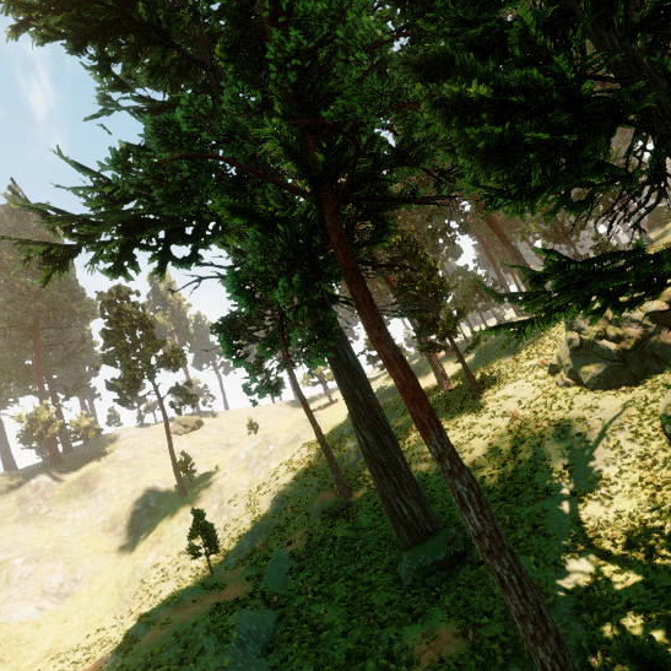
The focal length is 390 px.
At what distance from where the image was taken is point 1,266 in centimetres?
6469

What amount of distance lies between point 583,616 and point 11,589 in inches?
1782

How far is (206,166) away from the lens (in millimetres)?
11985

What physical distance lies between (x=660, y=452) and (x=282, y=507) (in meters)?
23.9

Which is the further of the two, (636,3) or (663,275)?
(636,3)

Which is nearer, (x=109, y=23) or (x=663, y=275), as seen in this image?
(x=663, y=275)

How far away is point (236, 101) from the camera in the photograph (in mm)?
11130

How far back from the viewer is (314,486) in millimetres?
29563

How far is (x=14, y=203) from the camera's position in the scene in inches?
674

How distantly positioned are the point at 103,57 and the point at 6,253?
5933 centimetres

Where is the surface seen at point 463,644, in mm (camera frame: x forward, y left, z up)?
(11648, -3823, -9280)

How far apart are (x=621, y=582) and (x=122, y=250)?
79.9ft

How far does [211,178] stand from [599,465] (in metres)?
18.4

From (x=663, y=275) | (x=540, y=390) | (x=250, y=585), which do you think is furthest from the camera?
(x=540, y=390)

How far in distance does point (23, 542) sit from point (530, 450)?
49103 mm

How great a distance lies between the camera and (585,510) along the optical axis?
14678 mm

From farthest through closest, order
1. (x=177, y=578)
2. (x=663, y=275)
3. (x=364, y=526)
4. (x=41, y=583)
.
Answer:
(x=41, y=583)
(x=177, y=578)
(x=364, y=526)
(x=663, y=275)

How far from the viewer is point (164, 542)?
3414 centimetres

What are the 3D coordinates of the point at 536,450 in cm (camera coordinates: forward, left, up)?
(1892, -975, -560)

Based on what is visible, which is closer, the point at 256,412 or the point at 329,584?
the point at 329,584

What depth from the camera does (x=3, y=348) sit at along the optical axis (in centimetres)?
7049

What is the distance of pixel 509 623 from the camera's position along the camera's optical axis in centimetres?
1163

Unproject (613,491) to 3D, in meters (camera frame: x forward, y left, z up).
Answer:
(14.79, -10.57, -5.93)
